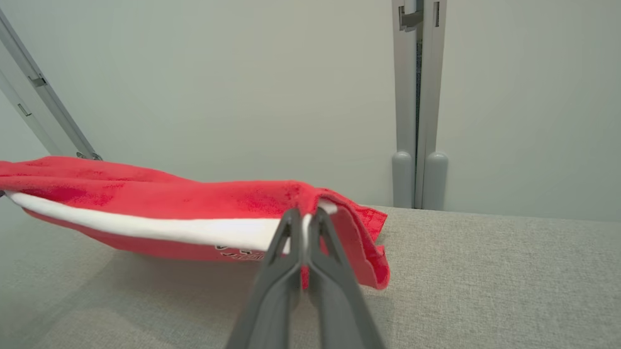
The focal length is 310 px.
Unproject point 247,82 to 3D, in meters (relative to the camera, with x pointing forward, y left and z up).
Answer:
(0.657, 0.133, 0.192)

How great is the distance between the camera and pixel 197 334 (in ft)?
0.812

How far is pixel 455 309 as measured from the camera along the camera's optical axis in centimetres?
23.8

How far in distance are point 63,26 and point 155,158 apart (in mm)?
375

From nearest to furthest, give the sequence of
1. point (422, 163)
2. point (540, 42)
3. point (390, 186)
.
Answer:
point (540, 42) < point (422, 163) < point (390, 186)

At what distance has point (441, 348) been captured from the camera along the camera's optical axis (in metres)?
0.215

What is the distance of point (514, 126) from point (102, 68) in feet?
2.946

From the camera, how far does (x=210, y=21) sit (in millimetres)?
603

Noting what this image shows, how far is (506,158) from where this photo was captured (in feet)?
1.937

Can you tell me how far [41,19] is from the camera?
2.304ft

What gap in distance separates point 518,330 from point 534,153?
18.03 inches

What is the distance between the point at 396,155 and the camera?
25.77 inches

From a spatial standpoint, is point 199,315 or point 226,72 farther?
point 226,72

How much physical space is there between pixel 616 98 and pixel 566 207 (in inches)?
8.62

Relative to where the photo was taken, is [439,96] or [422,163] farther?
[422,163]

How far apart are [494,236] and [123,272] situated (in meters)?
0.387

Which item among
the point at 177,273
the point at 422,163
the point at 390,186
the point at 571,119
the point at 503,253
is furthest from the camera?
the point at 390,186

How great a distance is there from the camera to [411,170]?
65.7 cm

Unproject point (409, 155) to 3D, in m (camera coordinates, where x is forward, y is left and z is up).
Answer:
(0.647, -0.200, 0.039)

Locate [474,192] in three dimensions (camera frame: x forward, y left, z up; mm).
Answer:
(649, -334, -37)

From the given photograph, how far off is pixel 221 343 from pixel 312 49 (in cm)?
50.8

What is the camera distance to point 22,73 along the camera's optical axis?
81.7 cm

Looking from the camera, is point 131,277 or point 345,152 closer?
point 131,277
